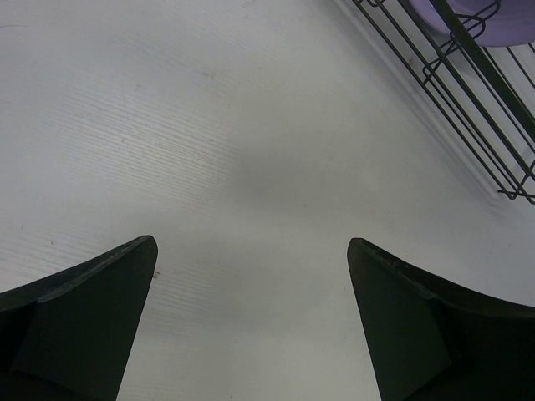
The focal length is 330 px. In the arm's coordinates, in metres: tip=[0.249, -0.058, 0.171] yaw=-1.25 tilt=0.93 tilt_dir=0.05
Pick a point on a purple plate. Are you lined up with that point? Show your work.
Purple plate: pixel (510, 28)
Spot straight below the gripper: (199, 224)
Offset right in the picture ≈ 0.289 m
Offset up in the picture ≈ 0.194 m
Picture right, in the arm's axes = (cos(yaw), sin(yaw)) = (cos(-1.25), sin(-1.25)) = (0.315, -0.949)
Picture up, in the arm's axes = (-sin(yaw), cos(yaw)) = (0.949, 0.315)
Move = offset right · picture right + offset up · picture up = 0.289 · (0.315, -0.949) + 0.194 · (0.949, 0.315) = (0.275, -0.213) m
Target = tip + move = (0.249, -0.058) + (0.275, -0.213) = (0.524, -0.271) m
Length of the move = √(0.275² + (-0.213)²) = 0.348 m
Lined up (within 0.02 m)? 0.348 ≥ 0.02, so no
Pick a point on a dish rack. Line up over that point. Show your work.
Dish rack: pixel (480, 88)
Spot straight below the gripper: (199, 224)
Offset right in the picture ≈ 0.332 m
Offset up in the picture ≈ 0.162 m
Picture right, in the arm's axes = (cos(yaw), sin(yaw)) = (cos(-1.25), sin(-1.25)) = (0.315, -0.949)
Picture up, in the arm's axes = (-sin(yaw), cos(yaw)) = (0.949, 0.315)
Move = offset right · picture right + offset up · picture up = 0.332 · (0.315, -0.949) + 0.162 · (0.949, 0.315) = (0.258, -0.264) m
Target = tip + move = (0.249, -0.058) + (0.258, -0.264) = (0.507, -0.322) m
Length of the move = √(0.258² + (-0.264)²) = 0.369 m
Lined up already (within 0.02 m)? 0.369 ≥ 0.02, so no
